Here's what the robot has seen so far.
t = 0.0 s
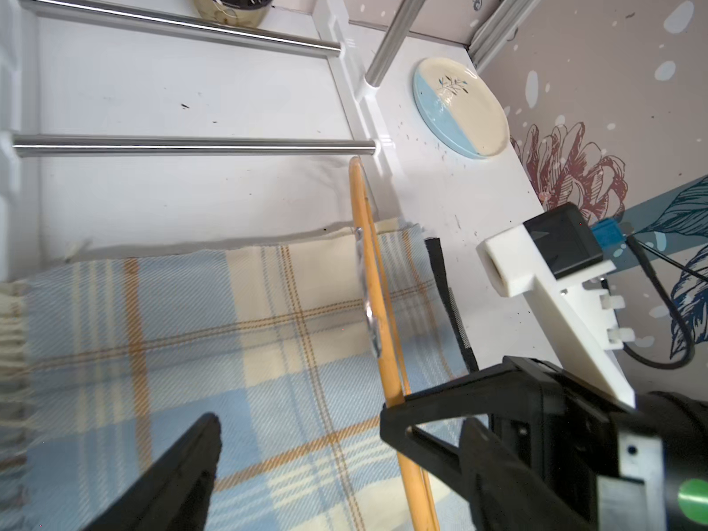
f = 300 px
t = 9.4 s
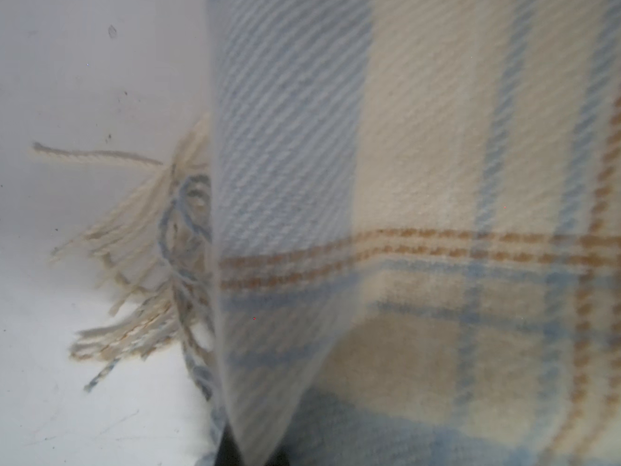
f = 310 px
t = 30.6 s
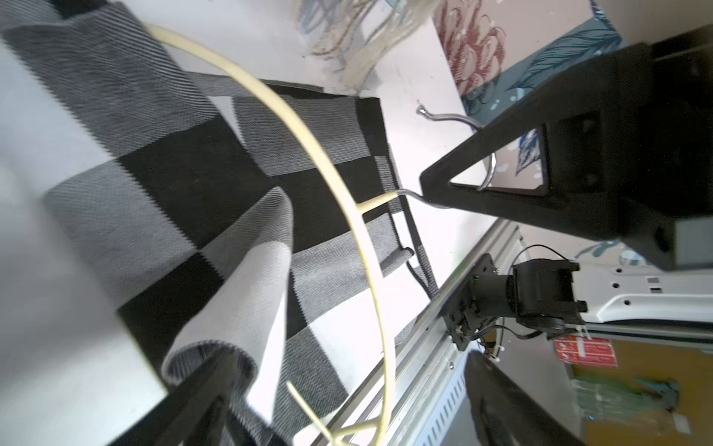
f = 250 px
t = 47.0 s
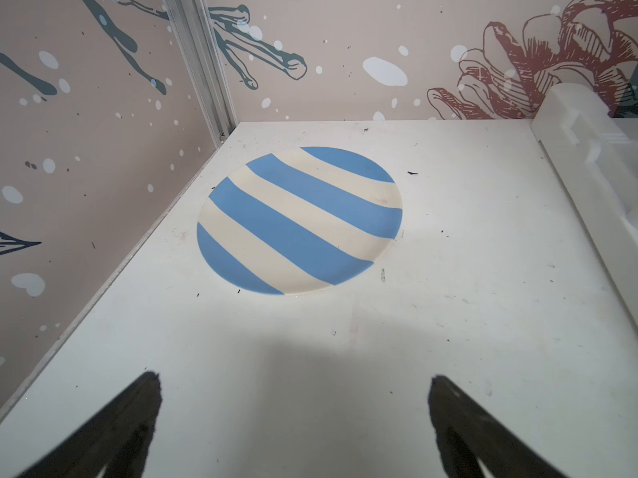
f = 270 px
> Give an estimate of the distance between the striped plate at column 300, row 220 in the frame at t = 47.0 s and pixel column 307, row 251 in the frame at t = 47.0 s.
The distance is about 3.9 centimetres.
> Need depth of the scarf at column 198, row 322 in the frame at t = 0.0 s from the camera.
It's about 24.0 centimetres away.
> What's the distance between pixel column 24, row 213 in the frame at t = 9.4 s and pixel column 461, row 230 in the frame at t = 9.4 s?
Around 19.0 centimetres.
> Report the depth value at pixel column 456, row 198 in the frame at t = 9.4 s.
About 7.9 centimetres.
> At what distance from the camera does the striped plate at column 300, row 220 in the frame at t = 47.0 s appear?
Depth: 26.2 centimetres.
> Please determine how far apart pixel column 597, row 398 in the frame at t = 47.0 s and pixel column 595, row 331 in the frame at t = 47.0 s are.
Approximately 4.1 centimetres.
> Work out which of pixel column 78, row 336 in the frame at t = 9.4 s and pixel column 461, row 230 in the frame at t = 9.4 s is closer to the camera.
pixel column 461, row 230 in the frame at t = 9.4 s
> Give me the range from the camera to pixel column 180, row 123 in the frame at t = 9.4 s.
14.7 centimetres.
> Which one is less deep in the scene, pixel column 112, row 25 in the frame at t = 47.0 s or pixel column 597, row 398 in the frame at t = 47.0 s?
Pixel column 597, row 398 in the frame at t = 47.0 s is closer to the camera.
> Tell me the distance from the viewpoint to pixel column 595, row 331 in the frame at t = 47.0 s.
18.3 centimetres, roughly.
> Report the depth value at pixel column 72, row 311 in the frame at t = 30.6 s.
Depth: 15.3 centimetres.
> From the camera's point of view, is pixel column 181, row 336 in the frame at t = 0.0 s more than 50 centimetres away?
no
